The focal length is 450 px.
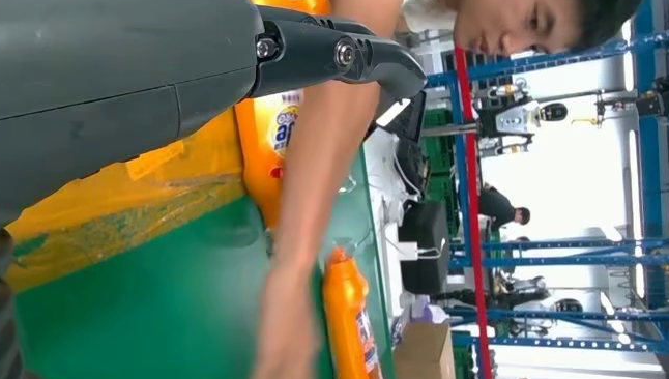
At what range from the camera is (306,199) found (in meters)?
0.467

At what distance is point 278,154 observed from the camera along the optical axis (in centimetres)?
50.1

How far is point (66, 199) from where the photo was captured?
12.28 inches

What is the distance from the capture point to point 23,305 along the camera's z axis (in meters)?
0.275
